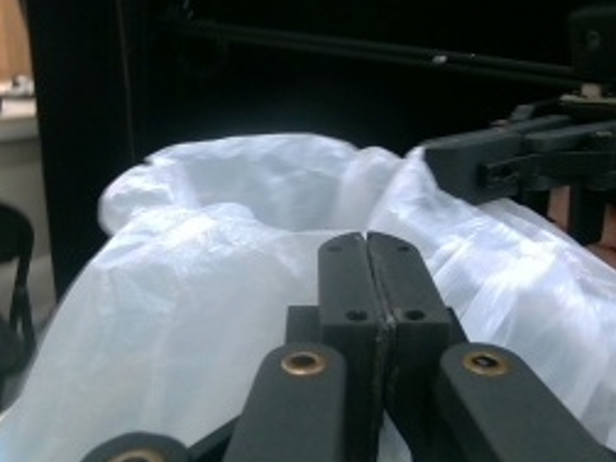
Does point column 245, row 72 or point column 419, row 81 sit farther from the camera? Tell me briefly.

Farther: point column 245, row 72

Does point column 326, row 108 or point column 590, row 223 sit farther from the camera? Tell me briefly.

Farther: point column 326, row 108

Can you tell how far point column 272, row 23 is from the camera (feet)? A rough figure will do. Tell me briefly.

Around 5 feet.

the depth at point column 79, row 211 (feet)? A rough figure will do. Tell me briefly.

About 5 feet from the camera.

i need the depth for point column 113, row 150
[feet] A rough figure will do. Tell me briefly.

Close to 5 feet.

